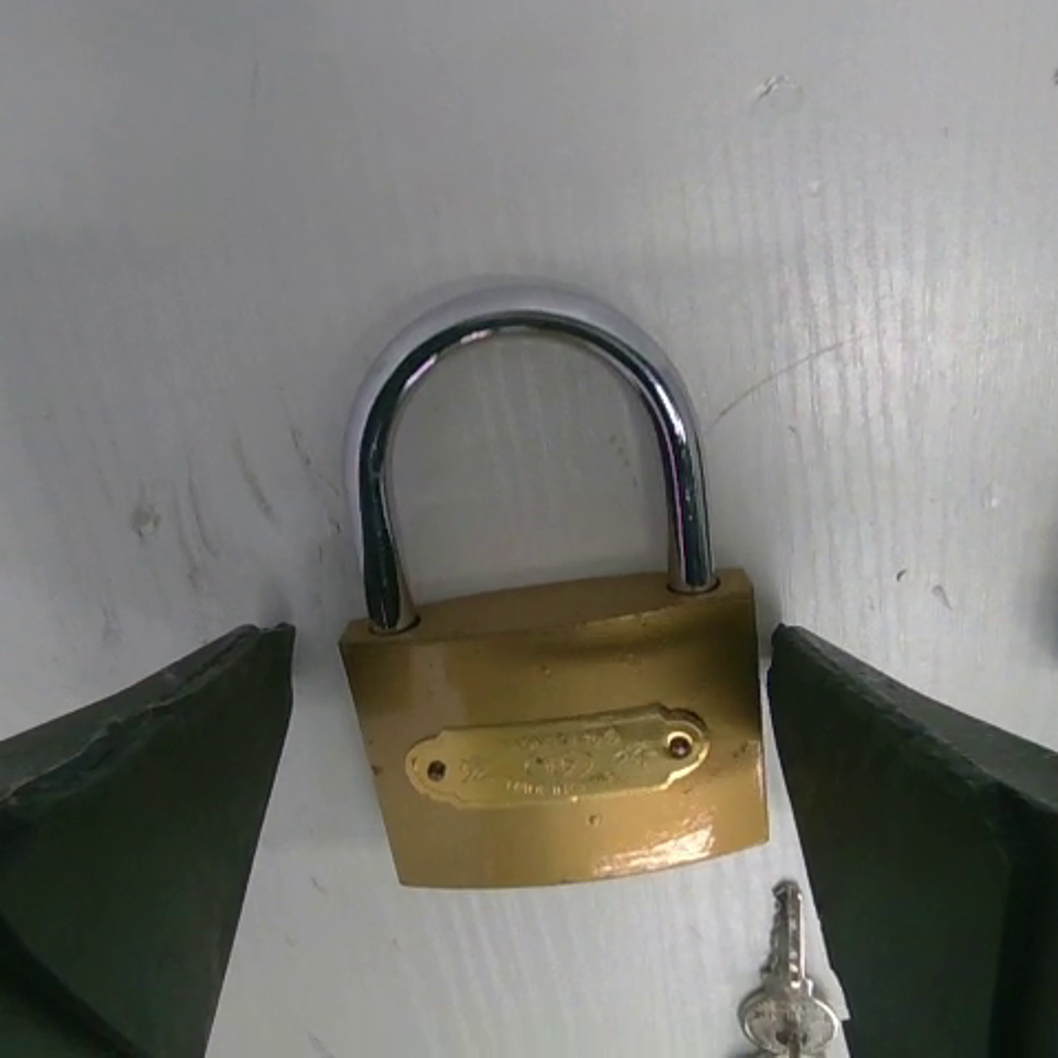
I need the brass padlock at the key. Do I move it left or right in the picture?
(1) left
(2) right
2
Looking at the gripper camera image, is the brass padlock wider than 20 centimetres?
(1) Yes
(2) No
2
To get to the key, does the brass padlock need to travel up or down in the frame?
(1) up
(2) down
2
